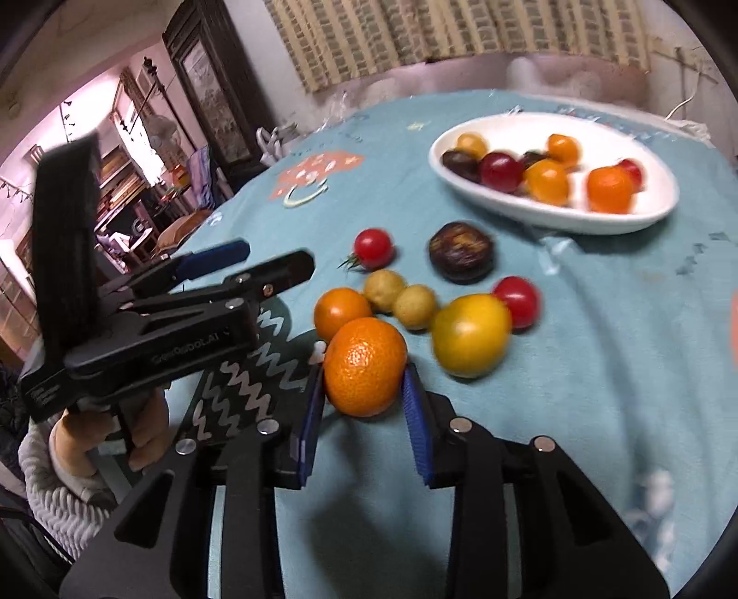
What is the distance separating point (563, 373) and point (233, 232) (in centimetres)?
38.1

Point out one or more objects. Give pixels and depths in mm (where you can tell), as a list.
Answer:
- yellow tomato (471, 334): 119 mm
- small orange fruit (340, 311): 157 mm
- large orange mandarin (365, 367): 109 mm
- white oval plate (655, 214)
- dark wrinkled fruit (461, 251): 166 mm
- knitted sleeve (63, 513)

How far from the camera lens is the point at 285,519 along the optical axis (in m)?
0.106

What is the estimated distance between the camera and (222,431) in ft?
0.492

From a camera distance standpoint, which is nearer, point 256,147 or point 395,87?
point 395,87

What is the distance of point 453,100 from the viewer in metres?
0.474

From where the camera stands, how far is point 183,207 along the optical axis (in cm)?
252.8

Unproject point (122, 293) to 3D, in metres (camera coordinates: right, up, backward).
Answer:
(-0.115, 0.004, -0.098)

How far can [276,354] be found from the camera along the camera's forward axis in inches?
7.45

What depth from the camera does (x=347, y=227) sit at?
0.851 ft

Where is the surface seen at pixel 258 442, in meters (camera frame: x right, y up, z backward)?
(-0.029, -0.039, -0.067)

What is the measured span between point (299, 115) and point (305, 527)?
5.589ft

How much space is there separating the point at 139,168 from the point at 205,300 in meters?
3.873

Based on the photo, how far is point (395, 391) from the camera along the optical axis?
0.113 m

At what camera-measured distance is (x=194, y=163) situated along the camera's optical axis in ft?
5.301

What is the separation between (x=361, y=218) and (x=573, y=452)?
0.247m

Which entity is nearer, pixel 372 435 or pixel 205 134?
pixel 372 435

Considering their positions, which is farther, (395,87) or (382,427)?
(395,87)
